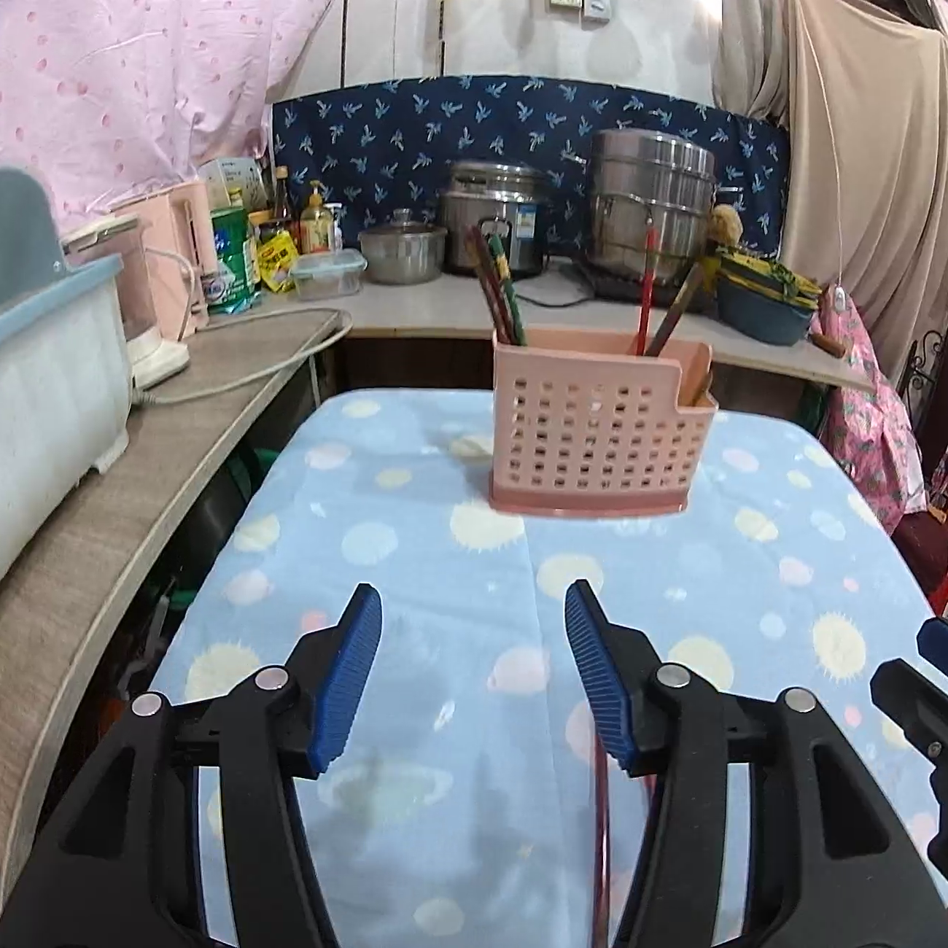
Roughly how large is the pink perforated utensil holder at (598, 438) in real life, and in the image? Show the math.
Physical size: about 15.9 cm
Edges: (599, 517), (606, 331)
Apparent size = sqrt((606 - 599)^2 + (517 - 331)^2) = 186 px
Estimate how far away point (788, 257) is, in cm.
89.4
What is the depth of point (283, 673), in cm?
7.4
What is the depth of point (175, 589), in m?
0.451
